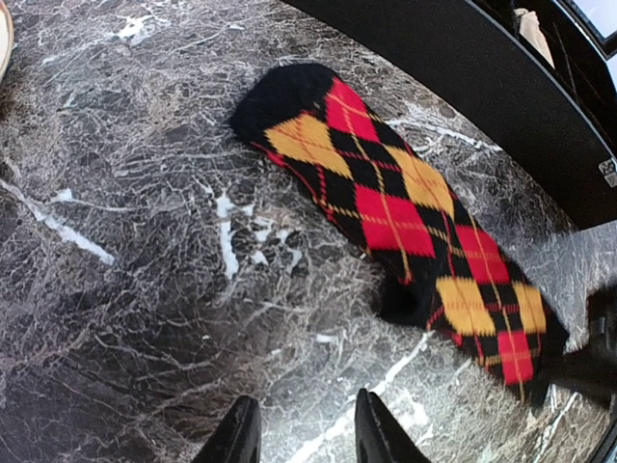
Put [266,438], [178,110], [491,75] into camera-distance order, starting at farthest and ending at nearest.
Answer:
1. [491,75]
2. [178,110]
3. [266,438]

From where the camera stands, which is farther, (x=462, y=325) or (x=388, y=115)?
(x=388, y=115)

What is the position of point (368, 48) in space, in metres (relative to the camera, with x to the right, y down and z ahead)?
(0.049, -0.131, 0.208)

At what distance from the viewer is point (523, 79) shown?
16.6cm

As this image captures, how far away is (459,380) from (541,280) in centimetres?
11.6

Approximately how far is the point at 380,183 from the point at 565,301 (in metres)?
0.207

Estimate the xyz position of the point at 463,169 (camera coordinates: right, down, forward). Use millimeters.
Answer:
(112, -43, 206)

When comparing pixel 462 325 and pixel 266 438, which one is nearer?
pixel 266 438

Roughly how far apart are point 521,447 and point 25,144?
37.1 centimetres

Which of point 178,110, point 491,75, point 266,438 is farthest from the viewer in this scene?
point 491,75

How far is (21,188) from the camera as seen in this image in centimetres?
12.1

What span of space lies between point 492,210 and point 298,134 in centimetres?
14.6

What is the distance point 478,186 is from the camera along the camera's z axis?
20.8cm

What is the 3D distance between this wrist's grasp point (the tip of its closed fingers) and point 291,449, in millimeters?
63

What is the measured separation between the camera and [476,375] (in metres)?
0.172

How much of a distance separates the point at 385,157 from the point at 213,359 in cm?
13.9

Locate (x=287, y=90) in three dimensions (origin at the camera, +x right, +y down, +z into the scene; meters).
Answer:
(-0.007, -0.081, 0.177)

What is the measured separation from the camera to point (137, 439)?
0.113 meters

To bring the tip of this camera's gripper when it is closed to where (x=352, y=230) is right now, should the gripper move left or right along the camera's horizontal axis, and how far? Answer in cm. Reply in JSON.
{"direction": "right", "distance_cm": 2.4}

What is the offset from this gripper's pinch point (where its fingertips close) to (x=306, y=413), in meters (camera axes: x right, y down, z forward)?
(0.000, 0.030, 0.047)

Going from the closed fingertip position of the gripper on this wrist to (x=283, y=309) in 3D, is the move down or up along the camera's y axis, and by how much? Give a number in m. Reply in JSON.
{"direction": "up", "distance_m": 0.019}

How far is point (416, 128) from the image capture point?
0.201 m

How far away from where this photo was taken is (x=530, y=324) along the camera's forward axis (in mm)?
191

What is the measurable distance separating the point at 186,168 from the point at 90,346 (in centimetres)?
9.4

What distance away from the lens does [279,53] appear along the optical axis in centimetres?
18.3

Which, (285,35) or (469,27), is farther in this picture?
(285,35)

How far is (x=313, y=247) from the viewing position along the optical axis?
0.524 feet
